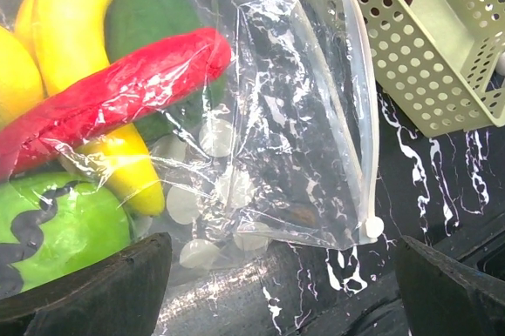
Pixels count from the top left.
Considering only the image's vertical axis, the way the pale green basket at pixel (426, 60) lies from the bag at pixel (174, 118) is up.
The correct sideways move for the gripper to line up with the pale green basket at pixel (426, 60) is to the right.
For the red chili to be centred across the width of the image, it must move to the right.
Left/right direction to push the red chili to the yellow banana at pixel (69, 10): left.
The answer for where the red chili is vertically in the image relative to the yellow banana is down.
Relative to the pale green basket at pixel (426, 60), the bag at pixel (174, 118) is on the left in the image.
